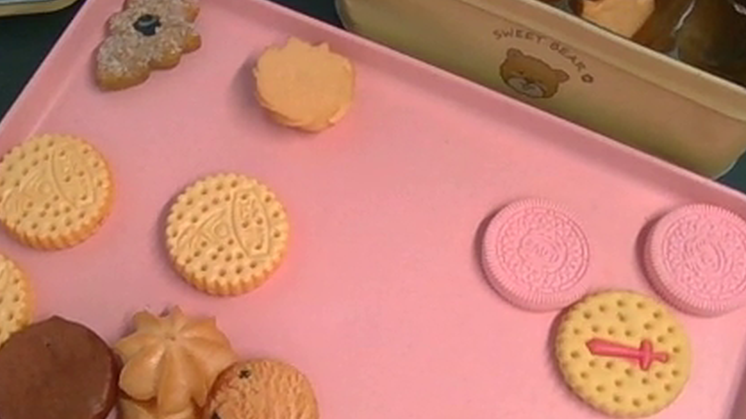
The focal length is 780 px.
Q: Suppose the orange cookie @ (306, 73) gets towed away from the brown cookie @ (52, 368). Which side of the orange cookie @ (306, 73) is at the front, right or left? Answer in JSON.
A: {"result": "right"}
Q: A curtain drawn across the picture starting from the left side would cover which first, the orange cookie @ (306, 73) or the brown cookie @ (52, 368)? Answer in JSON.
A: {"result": "the brown cookie"}
